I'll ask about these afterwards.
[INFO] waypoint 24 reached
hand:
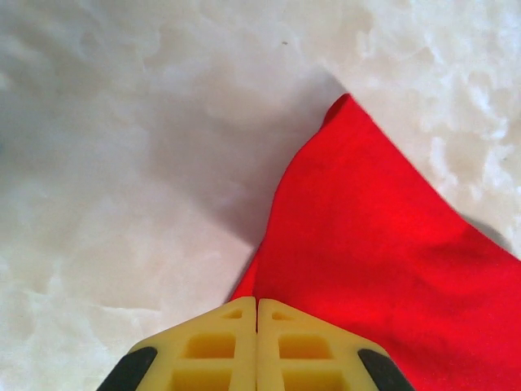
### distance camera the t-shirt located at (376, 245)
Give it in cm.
17.0 cm

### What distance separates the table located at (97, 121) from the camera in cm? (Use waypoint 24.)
12.9 cm

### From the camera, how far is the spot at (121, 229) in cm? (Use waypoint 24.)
13.2 cm

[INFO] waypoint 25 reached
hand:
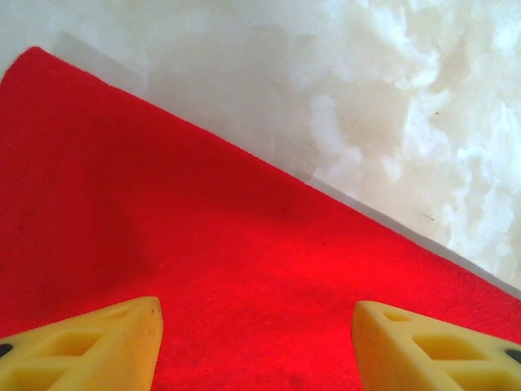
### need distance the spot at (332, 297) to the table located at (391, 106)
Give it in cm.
8.9 cm

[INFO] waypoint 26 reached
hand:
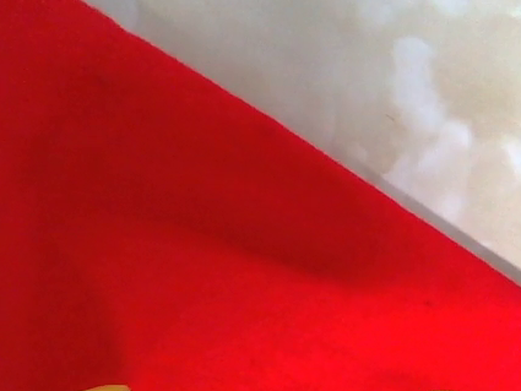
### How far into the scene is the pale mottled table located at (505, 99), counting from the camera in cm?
13.6 cm

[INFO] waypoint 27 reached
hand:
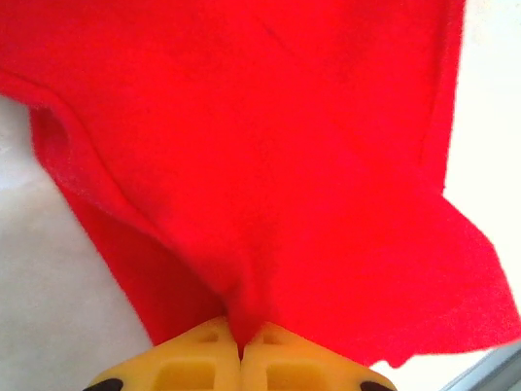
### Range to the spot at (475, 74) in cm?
13.8 cm

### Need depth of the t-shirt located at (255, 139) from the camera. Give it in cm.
10.4 cm

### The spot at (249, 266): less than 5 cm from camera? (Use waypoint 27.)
nope

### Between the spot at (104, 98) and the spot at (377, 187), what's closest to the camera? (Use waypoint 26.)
the spot at (104, 98)

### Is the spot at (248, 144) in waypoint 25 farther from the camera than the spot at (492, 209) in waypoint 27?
nope

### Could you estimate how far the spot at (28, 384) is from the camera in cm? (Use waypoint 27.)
8.4 cm

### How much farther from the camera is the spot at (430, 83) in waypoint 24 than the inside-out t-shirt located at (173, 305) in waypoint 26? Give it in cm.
8.8 cm

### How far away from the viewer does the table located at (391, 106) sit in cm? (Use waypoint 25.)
14.4 cm

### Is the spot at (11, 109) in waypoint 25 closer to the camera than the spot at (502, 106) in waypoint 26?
yep

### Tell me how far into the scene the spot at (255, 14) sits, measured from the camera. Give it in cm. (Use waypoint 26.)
11.5 cm

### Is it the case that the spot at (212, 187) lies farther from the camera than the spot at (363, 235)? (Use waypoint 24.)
nope

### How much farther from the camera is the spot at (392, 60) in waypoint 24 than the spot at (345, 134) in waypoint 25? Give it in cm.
4.7 cm

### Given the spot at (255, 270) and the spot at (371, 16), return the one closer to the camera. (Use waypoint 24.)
the spot at (255, 270)

